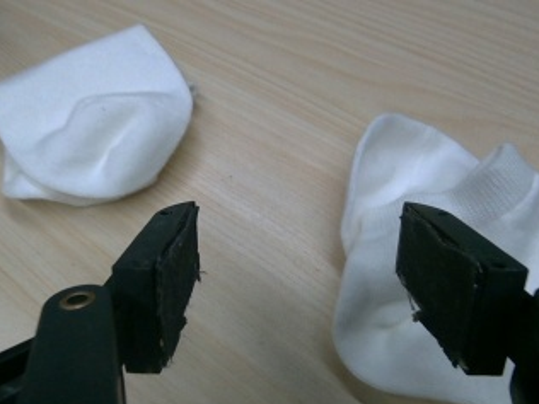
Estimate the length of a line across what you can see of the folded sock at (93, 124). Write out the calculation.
Physical size ≈ 8.1 cm
Opposite edges: (6, 157), (188, 89)
Size in pixels = √((188 − 6)² + (157 − 89)²) = 194 px
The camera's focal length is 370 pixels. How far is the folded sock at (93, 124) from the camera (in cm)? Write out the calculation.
Depth = focal length × physical size ÷ size in pixels = 370 × 8.1 ÷ 194 = 15.4 cm
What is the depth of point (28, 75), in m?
0.176
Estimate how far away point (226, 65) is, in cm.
20.3
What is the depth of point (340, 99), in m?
0.191
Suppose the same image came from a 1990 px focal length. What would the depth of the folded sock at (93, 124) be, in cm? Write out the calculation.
Depth = focal length × physical size ÷ size in pixels = 1990 × 8.1 ÷ 194 = 83.1 cm
